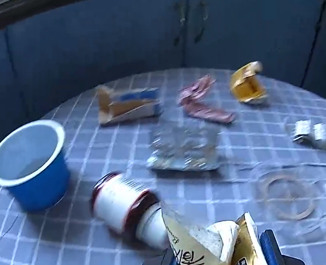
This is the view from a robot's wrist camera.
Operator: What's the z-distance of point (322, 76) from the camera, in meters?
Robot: Relative to the camera, point (322, 76) sits at a depth of 1.213 m.
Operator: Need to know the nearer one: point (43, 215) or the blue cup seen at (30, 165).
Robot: Between point (43, 215) and the blue cup seen at (30, 165), the one closer to the camera is point (43, 215).
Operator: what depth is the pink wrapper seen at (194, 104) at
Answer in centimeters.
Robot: The pink wrapper seen at (194, 104) is at a depth of 34.0 cm.
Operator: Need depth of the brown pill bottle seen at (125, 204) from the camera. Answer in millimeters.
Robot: Seen from the camera, the brown pill bottle seen at (125, 204) lies at a depth of 181 mm.
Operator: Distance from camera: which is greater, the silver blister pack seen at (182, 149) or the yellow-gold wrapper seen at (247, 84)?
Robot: From the camera's viewpoint, the farther of the silver blister pack seen at (182, 149) and the yellow-gold wrapper seen at (247, 84) is the yellow-gold wrapper.
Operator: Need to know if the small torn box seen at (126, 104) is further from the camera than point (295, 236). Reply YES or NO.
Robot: YES
